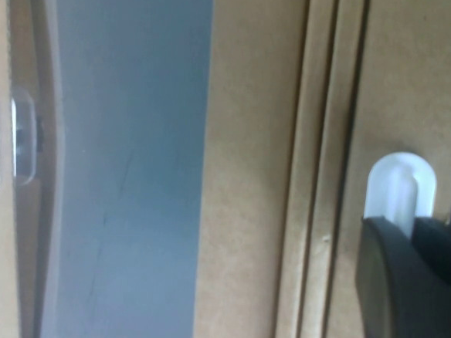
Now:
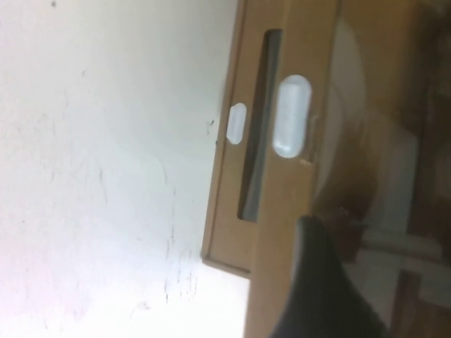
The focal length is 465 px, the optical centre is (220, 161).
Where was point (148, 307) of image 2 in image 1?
out of view
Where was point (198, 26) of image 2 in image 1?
out of view
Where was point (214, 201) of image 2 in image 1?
out of view
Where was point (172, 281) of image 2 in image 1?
out of view
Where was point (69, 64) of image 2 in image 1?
out of view
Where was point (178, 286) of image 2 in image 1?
out of view
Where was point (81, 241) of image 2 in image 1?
out of view
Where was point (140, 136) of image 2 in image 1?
out of view
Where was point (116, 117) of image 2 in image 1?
out of view
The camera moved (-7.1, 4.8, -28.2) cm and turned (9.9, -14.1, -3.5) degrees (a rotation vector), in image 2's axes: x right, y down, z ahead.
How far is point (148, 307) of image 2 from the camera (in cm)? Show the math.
Match in image 1: out of view, so can't triangulate
Estimated depth: about 41.7 cm
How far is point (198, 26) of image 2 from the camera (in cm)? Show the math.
Match in image 1: out of view, so can't triangulate
Estimated depth: about 43.3 cm
